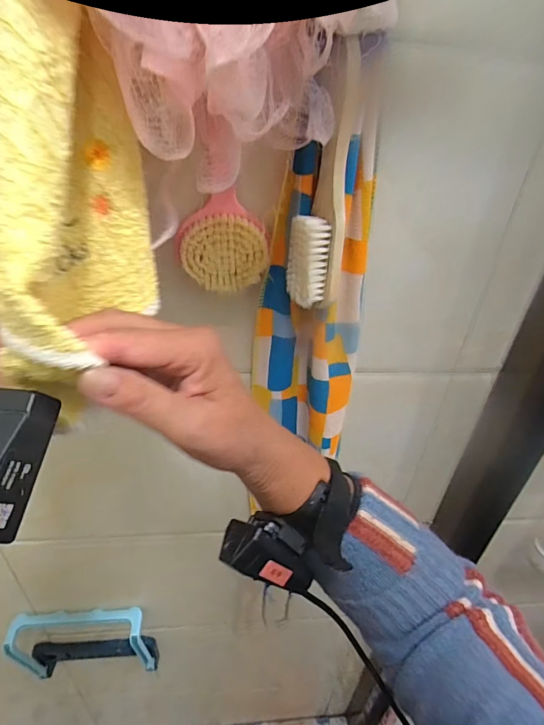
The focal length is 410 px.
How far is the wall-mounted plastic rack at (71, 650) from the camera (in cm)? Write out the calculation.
Edge pixels: (2, 649), (154, 640)
Physical size parallel to the image plane ≈ 27.6 cm
Size in the image = √((154 − 2)² + (649 − 640)²) = 152 px
Distance from the camera = focal length × physical size ÷ size in the image = 410 × 27.6 ÷ 152 = 74.4 cm
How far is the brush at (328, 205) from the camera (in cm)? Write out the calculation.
Edge pixels: (337, 43), (309, 308)
Physical size parallel to the image plane ≈ 20.6 cm
Size in the image = √((337 − 309)² + (308 − 43)²) = 266 px
Distance from the camera = focal length × physical size ÷ size in the image = 410 × 20.6 ÷ 266 = 31.8 cm
